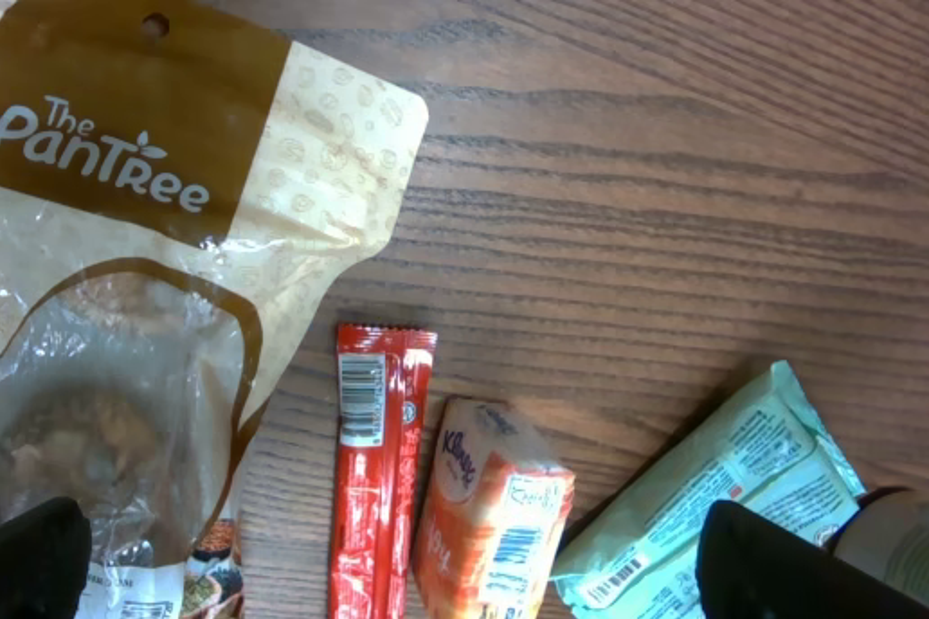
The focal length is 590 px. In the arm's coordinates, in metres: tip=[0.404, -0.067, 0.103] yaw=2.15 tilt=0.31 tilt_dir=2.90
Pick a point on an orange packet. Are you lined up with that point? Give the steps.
Orange packet: at (499, 497)
Spot straight below the gripper: (309, 347)
Gap right in the picture ≈ 0.050 m
Gap up in the picture ≈ -0.034 m
Picture right, in the arm's axes = (cos(yaw), sin(yaw)) = (cos(2.15), sin(2.15)) = (-0.547, 0.837)
Picture up, in the arm's axes = (-sin(yaw), cos(yaw)) = (-0.837, -0.547)
Move = gap right * picture right + gap up * picture up = 0.050 * (-0.547, 0.837) + (-0.034) * (-0.837, -0.547) = (0.001, 0.060) m
New position = tip + move = (0.404, -0.067) + (0.001, 0.060) = (0.405, -0.007) m
Length of the move = sqrt(0.001^2 + 0.060^2) = 0.060 m
Lined up (within 0.02 m)? 0.060 >= 0.02, so no
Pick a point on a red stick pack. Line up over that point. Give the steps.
Red stick pack: at (382, 353)
Spot straight below the gripper: (309, 347)
Gap right in the picture ≈ 0.024 m
Gap up in the picture ≈ 0.000 m
Picture right, in the arm's axes = (cos(yaw), sin(yaw)) = (cos(2.15), sin(2.15)) = (-0.547, 0.837)
Picture up, in the arm's axes = (-sin(yaw), cos(yaw)) = (-0.837, -0.547)
Move = gap right * picture right + gap up * picture up = 0.024 * (-0.547, 0.837) + 0.000 * (-0.837, -0.547) = (-0.013, 0.020) m
New position = tip + move = (0.404, -0.067) + (-0.013, 0.020) = (0.391, -0.047) m
Length of the move = sqrt((-0.013)^2 + 0.020^2) = 0.024 m
Lined up before the move (within 0.02 m)? 0.024 >= 0.02, so no
